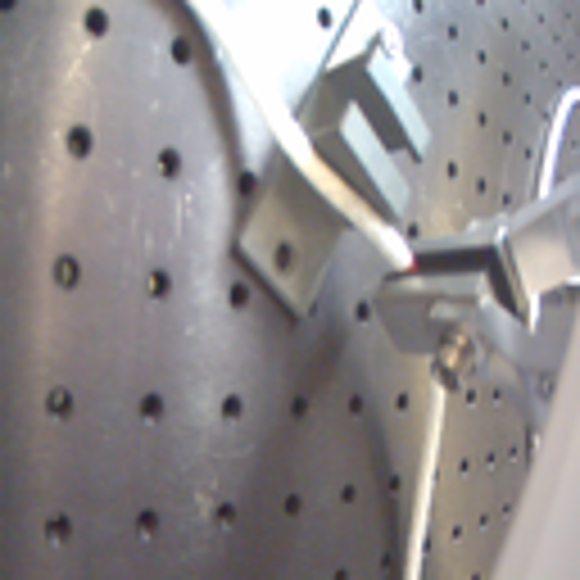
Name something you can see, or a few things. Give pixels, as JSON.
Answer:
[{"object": "cable", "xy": [287, 124]}]

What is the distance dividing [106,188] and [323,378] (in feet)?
0.272

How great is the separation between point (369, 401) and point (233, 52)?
101 mm

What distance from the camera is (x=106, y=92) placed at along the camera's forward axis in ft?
0.368

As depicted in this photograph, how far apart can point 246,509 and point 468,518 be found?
0.129 m

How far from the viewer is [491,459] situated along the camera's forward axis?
227 millimetres

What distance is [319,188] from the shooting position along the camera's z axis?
0.454 ft

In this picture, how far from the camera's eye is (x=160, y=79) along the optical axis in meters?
0.121

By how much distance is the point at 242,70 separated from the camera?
12.7 cm

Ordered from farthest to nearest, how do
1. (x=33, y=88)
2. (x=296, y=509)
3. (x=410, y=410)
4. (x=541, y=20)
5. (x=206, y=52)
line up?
(x=541, y=20), (x=410, y=410), (x=296, y=509), (x=206, y=52), (x=33, y=88)

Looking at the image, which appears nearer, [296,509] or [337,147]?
[337,147]

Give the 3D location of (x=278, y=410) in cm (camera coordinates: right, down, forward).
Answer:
(-0.5, 2.7, 14.7)

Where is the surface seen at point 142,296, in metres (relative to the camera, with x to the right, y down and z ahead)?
(-0.040, 0.001, 0.120)

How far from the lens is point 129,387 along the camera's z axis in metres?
0.119

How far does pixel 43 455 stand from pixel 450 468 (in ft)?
0.549

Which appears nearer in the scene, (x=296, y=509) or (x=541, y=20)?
(x=296, y=509)

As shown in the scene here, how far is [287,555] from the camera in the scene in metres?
0.150

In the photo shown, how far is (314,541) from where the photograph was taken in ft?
0.515
